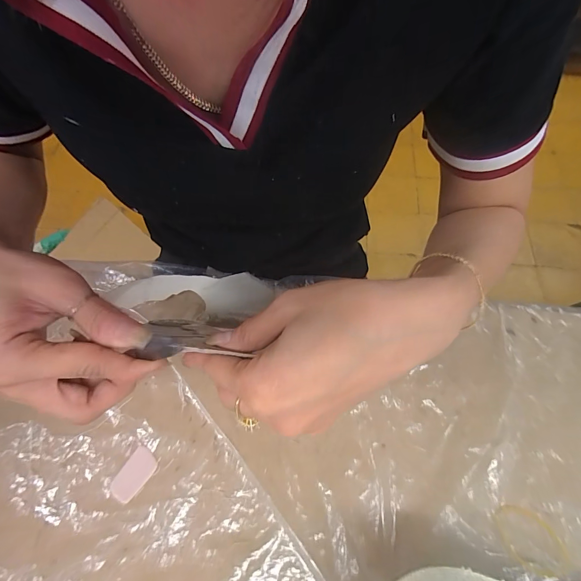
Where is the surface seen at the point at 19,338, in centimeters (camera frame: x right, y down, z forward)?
(-13.6, 2.4, 17.1)

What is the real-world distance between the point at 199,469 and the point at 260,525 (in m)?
0.067

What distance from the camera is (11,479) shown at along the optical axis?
0.288 metres

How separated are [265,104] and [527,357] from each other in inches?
12.82

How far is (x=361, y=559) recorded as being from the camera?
253 millimetres

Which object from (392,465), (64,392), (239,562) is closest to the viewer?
(64,392)

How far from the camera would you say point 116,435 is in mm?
301

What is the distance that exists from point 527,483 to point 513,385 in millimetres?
80

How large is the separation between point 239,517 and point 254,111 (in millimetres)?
302

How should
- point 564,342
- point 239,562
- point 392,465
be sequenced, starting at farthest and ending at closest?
point 564,342 > point 392,465 > point 239,562

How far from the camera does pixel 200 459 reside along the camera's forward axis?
0.294m

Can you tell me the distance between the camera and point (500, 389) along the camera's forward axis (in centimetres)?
31.4

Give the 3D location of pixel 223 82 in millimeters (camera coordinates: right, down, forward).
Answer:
(-40, -123, 202)

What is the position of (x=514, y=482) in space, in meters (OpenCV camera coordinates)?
(0.186, 0.160, 0.285)

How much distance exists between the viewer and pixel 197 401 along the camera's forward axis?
0.313 m

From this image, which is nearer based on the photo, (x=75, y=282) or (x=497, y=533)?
(x=75, y=282)

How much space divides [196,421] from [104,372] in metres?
0.144

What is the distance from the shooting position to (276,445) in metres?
0.297

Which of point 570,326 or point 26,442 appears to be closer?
point 26,442

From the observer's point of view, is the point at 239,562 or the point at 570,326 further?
the point at 570,326

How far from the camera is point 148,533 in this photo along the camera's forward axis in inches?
10.57

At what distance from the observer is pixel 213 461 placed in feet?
0.961

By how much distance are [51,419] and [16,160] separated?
239mm
